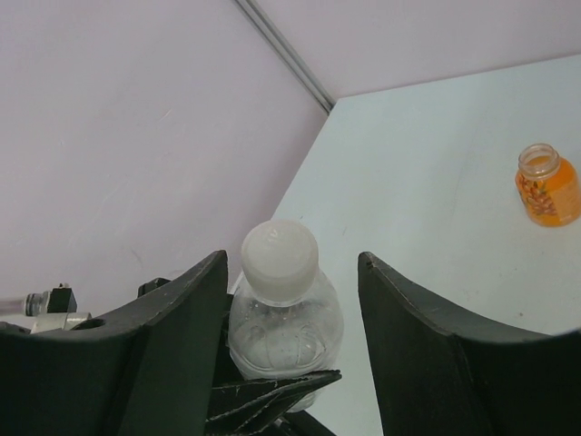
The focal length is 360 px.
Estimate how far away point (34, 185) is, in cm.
62.2
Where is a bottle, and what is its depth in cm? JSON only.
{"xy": [547, 183], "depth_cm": 41.0}
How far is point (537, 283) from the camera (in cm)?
44.0
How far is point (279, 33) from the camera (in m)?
0.867
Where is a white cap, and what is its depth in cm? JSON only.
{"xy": [279, 249], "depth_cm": 15.0}
